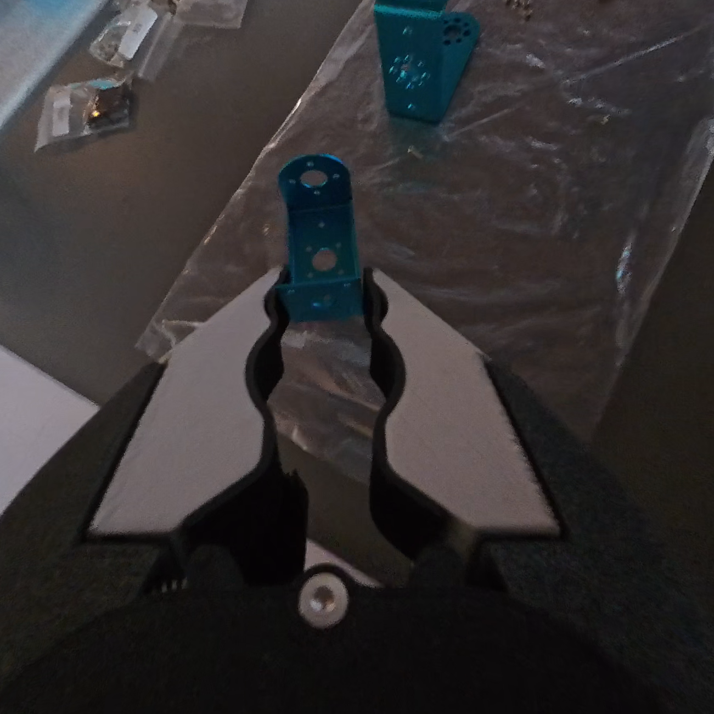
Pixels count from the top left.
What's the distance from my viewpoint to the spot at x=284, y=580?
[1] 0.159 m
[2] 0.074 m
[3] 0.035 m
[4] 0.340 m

1

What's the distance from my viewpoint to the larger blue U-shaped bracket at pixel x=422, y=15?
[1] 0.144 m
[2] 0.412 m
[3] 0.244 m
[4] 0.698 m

1

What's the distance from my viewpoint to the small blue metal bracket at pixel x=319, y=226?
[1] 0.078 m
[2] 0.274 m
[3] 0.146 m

3

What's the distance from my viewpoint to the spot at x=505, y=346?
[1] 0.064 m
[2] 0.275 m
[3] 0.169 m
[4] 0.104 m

3

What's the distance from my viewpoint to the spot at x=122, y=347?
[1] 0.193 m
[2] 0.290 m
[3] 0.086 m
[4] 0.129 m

1

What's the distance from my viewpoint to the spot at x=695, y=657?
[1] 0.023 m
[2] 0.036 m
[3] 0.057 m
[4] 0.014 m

3

